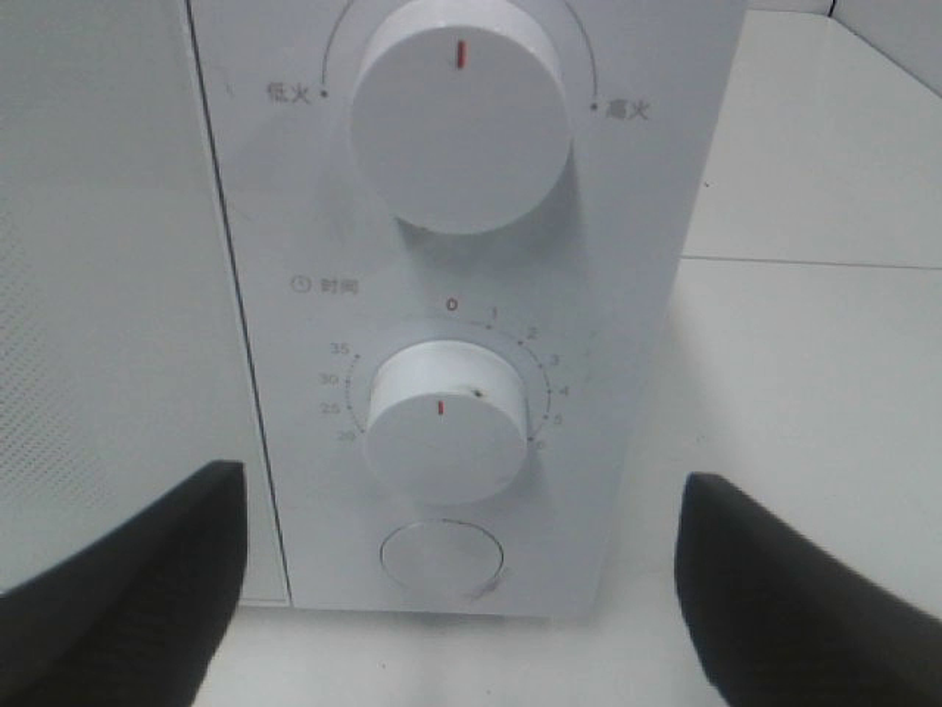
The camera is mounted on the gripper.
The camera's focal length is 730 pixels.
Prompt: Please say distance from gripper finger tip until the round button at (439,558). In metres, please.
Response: roughly 0.099m

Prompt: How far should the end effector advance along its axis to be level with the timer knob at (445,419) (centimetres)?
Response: roughly 3.9cm

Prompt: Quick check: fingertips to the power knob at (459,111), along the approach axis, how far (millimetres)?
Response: roughly 21mm

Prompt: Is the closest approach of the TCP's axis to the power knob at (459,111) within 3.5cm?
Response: nope

